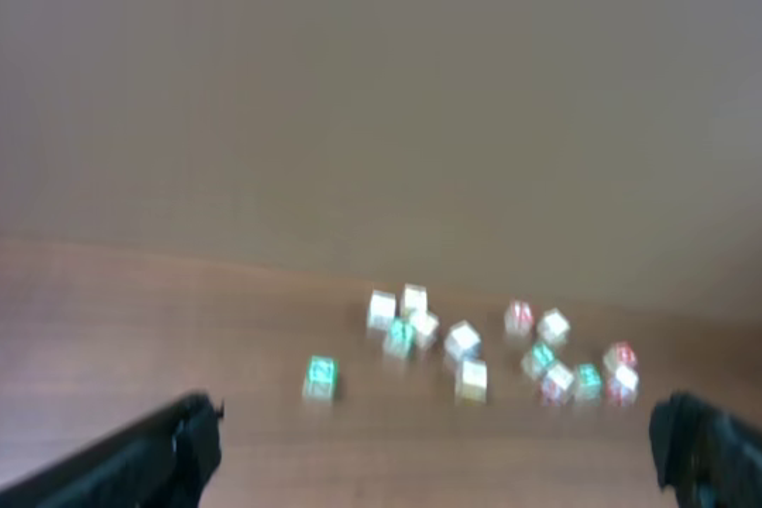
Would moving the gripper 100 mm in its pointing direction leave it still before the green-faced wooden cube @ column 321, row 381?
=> Yes.
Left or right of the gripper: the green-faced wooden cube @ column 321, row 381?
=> Left.
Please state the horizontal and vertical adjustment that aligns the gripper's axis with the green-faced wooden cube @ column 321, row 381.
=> Left by 127 mm / down by 254 mm.
